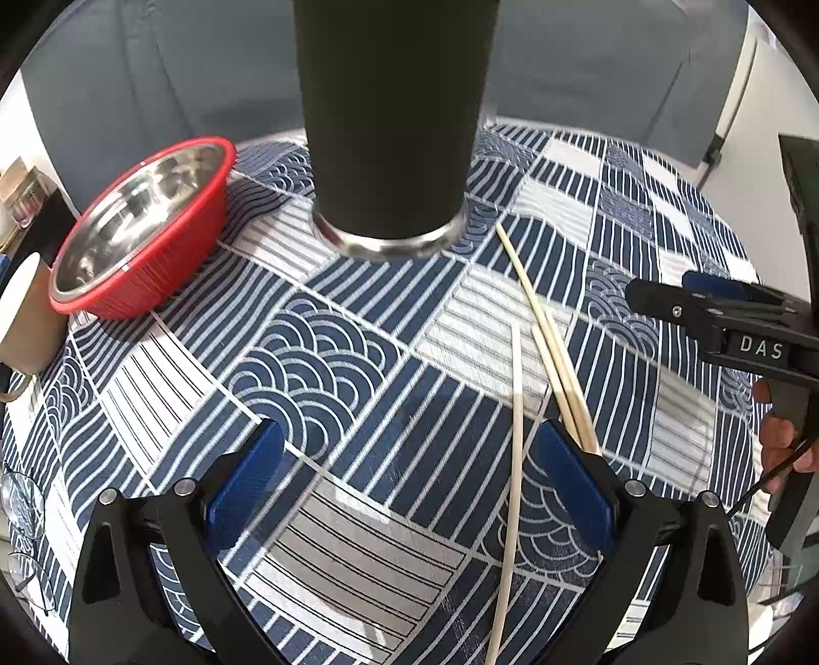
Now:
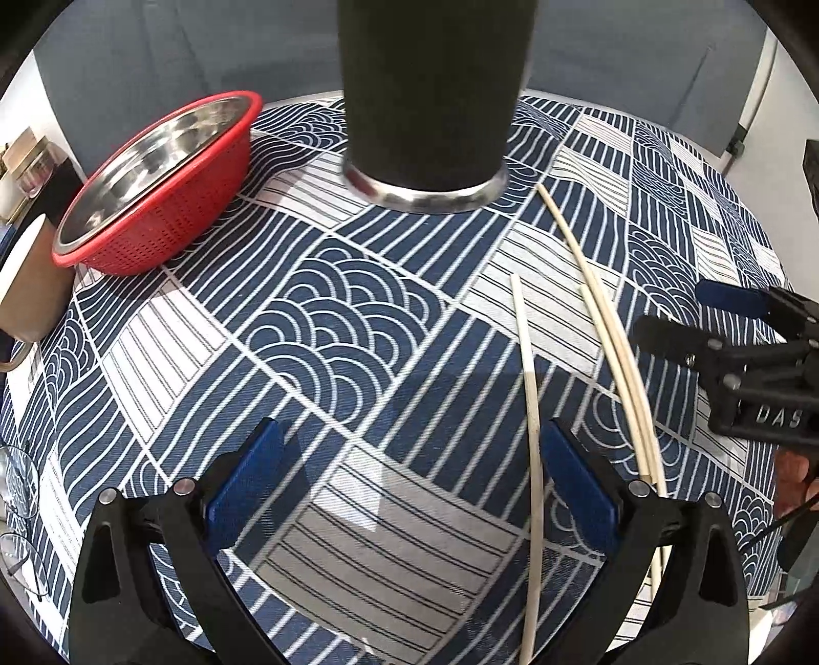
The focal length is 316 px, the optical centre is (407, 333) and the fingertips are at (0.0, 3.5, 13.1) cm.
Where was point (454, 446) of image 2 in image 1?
[407, 478]
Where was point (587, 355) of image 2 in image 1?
[535, 393]
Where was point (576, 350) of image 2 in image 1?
[523, 389]
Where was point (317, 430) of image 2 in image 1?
[291, 464]
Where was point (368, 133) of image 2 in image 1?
[332, 184]
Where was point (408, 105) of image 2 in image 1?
[366, 158]
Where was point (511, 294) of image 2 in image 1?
[462, 339]
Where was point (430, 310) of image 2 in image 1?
[387, 359]
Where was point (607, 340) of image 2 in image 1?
[555, 378]
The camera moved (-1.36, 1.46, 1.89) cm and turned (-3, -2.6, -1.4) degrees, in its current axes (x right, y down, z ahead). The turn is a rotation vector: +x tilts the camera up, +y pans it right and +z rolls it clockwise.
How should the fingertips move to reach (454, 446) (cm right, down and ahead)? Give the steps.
Same point in image 1: (407, 478)
Lens distortion: too large to triangulate
Estimated depth: about 11.5 cm
Right of the camera: about 1.8 cm
Down from the camera: about 4.3 cm
From the fingertips = (right, down, depth) - fingertips = (1.8, 4.3, 11.5) - (0.0, 3.5, 13.1) = (1.8, 0.8, -1.6) cm
If I closed now, would that point be between the fingertips? yes
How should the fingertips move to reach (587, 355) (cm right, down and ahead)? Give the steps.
Same point in image 1: (535, 393)
Lens distortion: too large to triangulate
Estimated depth: about 13.3 cm
Right of the camera: about 8.6 cm
Down from the camera: about 1.1 cm
From the fingertips = (right, down, depth) - fingertips = (8.6, 1.1, 13.3) - (0.0, 3.5, 13.1) = (8.6, -2.4, 0.2) cm
If I closed now, would that point be between the fingertips? no
